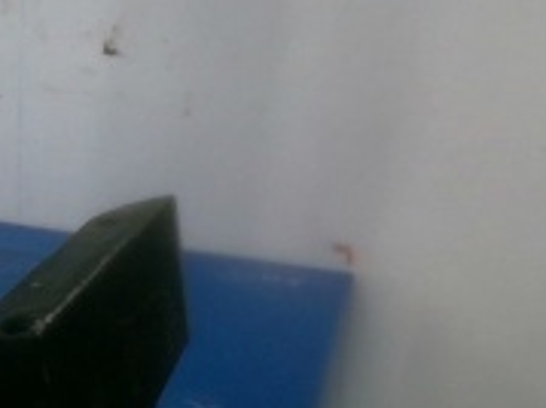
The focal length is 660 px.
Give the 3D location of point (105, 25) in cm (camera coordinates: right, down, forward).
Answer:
(-7.1, -7.8, 30.3)

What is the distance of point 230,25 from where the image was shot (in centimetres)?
29.3

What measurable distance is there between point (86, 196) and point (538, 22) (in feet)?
0.703

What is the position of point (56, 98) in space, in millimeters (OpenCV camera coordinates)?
(-95, -47, 313)

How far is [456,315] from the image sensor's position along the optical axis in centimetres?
29.3

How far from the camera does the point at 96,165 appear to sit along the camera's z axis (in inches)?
12.37

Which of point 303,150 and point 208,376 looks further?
point 303,150

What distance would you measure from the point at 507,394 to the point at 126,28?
23.8 centimetres

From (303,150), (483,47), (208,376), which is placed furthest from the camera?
(303,150)

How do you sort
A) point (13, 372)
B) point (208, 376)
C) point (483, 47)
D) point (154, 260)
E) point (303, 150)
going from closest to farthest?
point (13, 372) < point (154, 260) < point (208, 376) < point (483, 47) < point (303, 150)

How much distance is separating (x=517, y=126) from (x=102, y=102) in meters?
0.183

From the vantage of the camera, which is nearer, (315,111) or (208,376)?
(208,376)

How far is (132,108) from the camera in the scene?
0.307m

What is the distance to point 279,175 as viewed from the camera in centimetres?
29.9

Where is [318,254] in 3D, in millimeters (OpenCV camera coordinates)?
(22, 23, 301)

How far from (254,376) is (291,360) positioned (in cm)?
1.7

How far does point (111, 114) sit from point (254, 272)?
9.6 centimetres

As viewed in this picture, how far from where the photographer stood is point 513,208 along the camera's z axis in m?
0.281

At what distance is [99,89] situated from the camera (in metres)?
0.308

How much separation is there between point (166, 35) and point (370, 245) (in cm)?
12.8

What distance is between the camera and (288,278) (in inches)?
11.21

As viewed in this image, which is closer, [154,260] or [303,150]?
[154,260]

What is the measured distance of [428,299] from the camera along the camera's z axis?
0.967 ft
